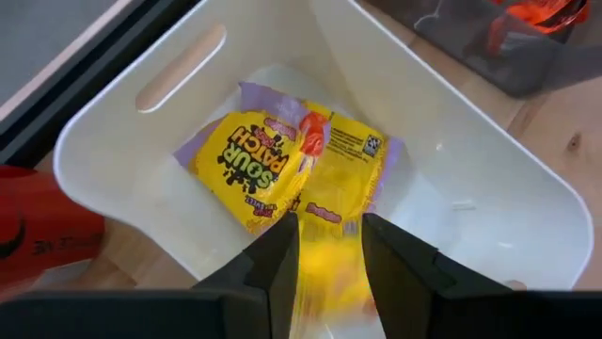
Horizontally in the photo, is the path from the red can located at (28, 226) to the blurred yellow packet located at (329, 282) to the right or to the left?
right
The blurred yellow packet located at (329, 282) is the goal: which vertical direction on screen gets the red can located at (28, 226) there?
down
